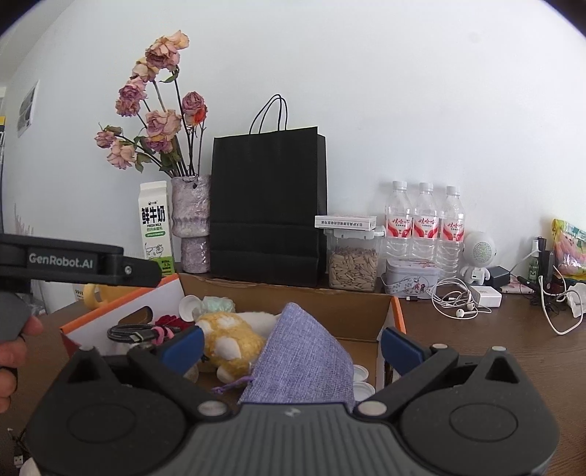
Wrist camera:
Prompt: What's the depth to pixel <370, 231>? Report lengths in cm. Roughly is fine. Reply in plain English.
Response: From the viewpoint of this photo, pixel <370, 231> is 48 cm away.

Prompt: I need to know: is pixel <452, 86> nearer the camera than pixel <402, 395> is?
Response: No.

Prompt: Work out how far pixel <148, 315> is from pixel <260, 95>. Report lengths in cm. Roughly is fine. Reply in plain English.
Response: distance from pixel <148, 315> to pixel <260, 95> is roughly 58 cm

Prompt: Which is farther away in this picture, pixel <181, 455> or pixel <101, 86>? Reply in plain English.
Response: From the camera's viewpoint, the farther of pixel <181, 455> and pixel <101, 86> is pixel <101, 86>.

